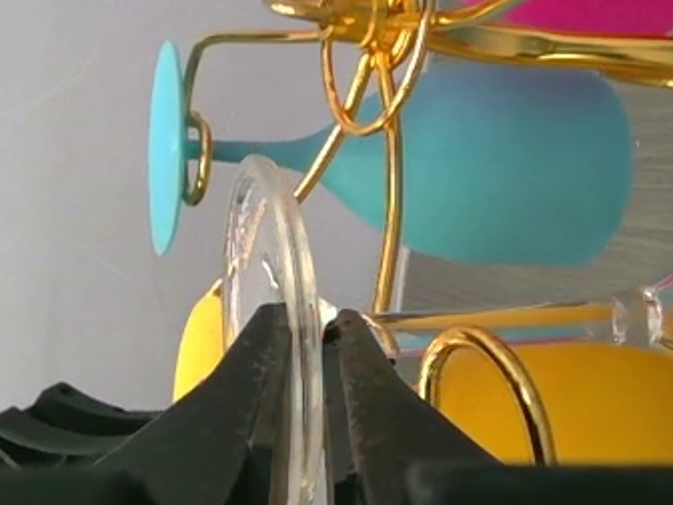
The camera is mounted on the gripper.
[request] What depth would a depth sensor at the camera report for the surface at [437, 417]? Answer in a sentence.
[reply] The image puts the surface at [437, 417] at a depth of 3.6 in.
[request] What margin of depth does the surface at [641, 19] have over the surface at [387, 77]? Answer in a sentence.
[reply] The depth offset of the surface at [641, 19] relative to the surface at [387, 77] is 3.6 in.
[request] What depth does the camera see the surface at [585, 423] at? Answer in a sentence.
[reply] Measured from the camera, the surface at [585, 423] is 9.9 in away.
[request] Find the distance between the surface at [605, 499] and the camera. Answer in a sentence.
[reply] The surface at [605, 499] sits 1.3 in from the camera.
[request] Can you tell how far the surface at [583, 179] is from the camera? Answer in a sentence.
[reply] Measured from the camera, the surface at [583, 179] is 12.5 in away.
[request] For this image, determine the depth of the surface at [71, 435]. Answer in a sentence.
[reply] The image puts the surface at [71, 435] at a depth of 15.8 in.
